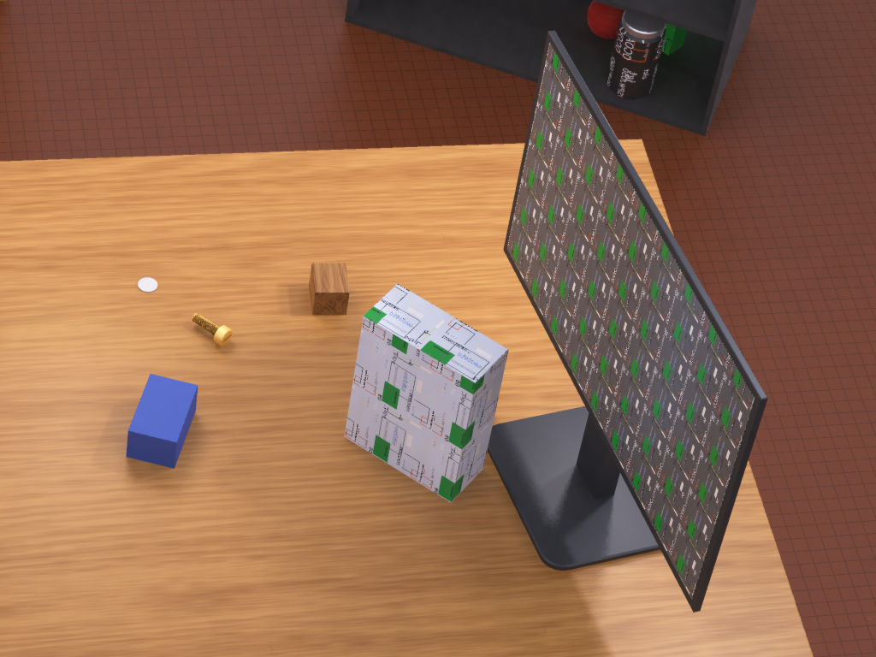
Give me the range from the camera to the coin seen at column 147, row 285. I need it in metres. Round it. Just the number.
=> 3.4
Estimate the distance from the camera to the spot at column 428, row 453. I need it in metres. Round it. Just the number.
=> 3.2
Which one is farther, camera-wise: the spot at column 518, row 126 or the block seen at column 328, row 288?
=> spot at column 518, row 126
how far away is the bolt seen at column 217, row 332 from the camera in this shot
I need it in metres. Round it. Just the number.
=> 3.4
